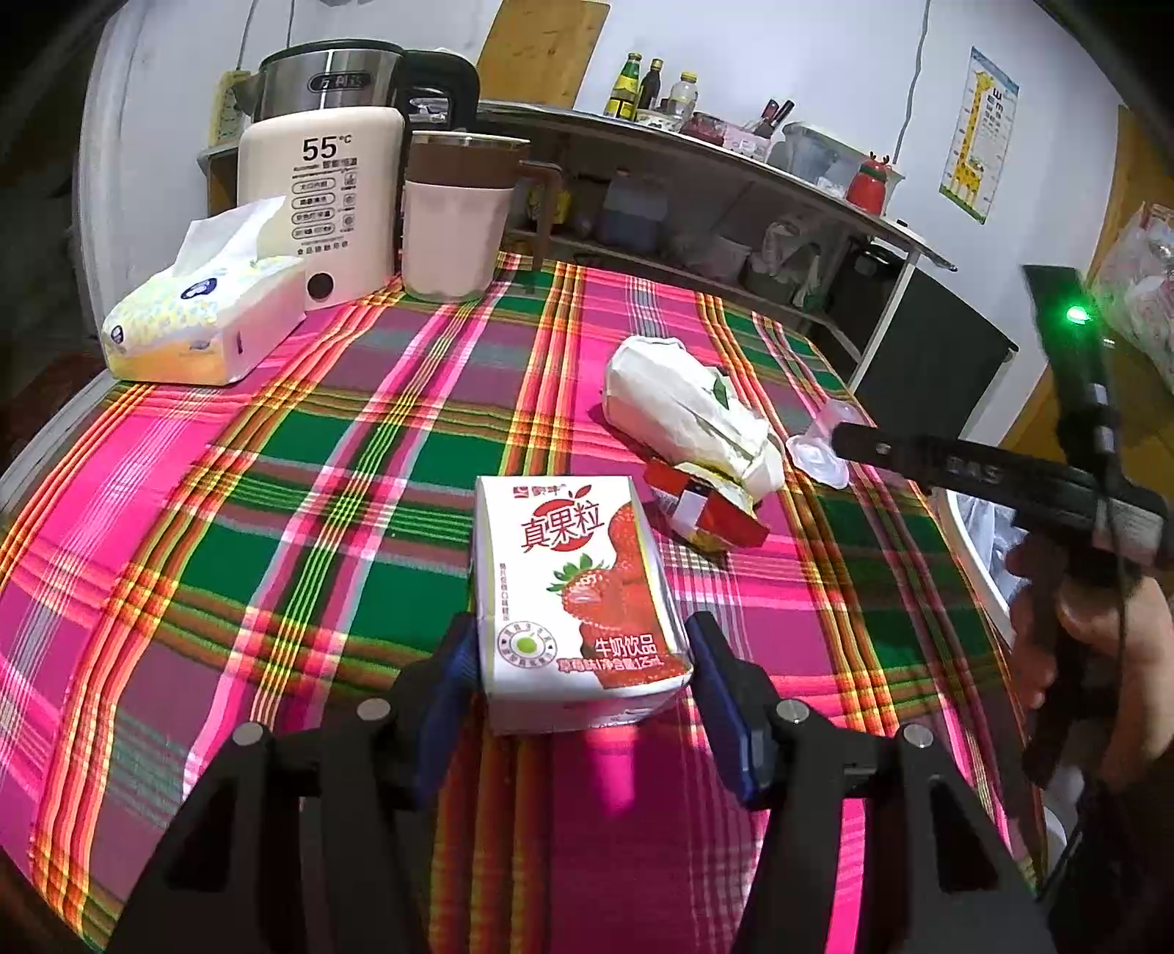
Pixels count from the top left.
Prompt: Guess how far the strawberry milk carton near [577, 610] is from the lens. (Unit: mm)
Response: 111 millimeters

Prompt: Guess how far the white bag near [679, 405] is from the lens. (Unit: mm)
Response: 187 millimeters

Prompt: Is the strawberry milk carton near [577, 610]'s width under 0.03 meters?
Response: No

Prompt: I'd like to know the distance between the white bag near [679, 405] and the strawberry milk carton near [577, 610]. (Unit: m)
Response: 0.111 meters

